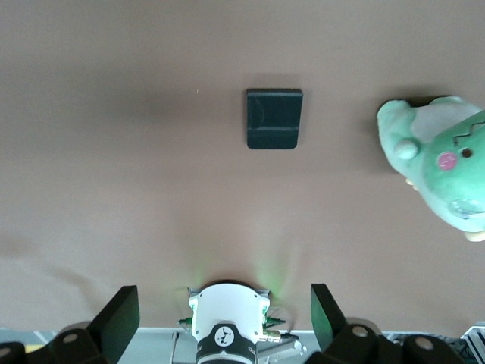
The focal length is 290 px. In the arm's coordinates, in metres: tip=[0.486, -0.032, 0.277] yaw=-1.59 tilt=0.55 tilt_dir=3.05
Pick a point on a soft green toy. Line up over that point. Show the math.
Soft green toy: pixel (444, 162)
Where the gripper would land: (243, 97)
Error right in the image: about 0.196 m
Error up in the image: about -0.007 m
Image right, in the arm's axes = (cos(yaw), sin(yaw)) = (cos(-1.59), sin(-1.59)) = (-0.019, -1.000)
Image up, in the arm's axes = (-sin(yaw), cos(yaw)) = (1.000, -0.019)
Move = error right * image right + error up * image up = 0.196 * (-0.019, -1.000) + (-0.007) * (1.000, -0.019) = (-0.011, -0.196) m
New position = tip + move = (0.486, -0.032) + (-0.011, -0.196) = (0.475, -0.228) m
Distance to move = sqrt((-0.011)^2 + (-0.196)^2) = 0.196 m
Already lined up (within 0.02 m)? 0.196 >= 0.02, so no
